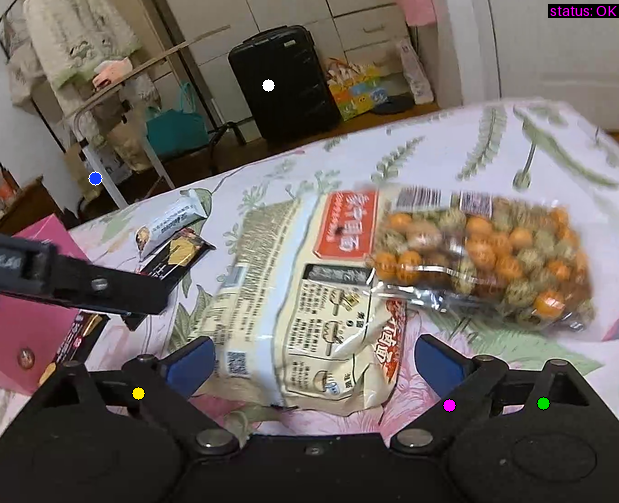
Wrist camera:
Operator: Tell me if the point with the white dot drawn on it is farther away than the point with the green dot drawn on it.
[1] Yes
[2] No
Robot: [1]
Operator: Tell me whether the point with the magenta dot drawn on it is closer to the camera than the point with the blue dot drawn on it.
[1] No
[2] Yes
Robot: [2]
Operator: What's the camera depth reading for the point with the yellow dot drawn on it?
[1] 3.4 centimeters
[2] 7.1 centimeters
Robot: [2]
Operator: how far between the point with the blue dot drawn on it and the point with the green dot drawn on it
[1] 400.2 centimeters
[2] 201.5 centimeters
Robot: [2]
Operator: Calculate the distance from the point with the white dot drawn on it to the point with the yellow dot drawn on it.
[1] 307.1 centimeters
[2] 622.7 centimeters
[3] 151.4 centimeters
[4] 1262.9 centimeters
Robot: [3]
